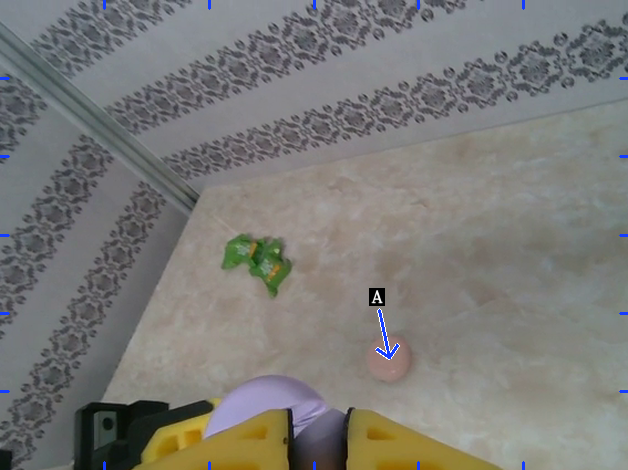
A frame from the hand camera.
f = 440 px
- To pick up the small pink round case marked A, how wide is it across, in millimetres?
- 48mm, roughly.
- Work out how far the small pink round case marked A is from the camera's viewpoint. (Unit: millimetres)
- Estimated at 460mm.
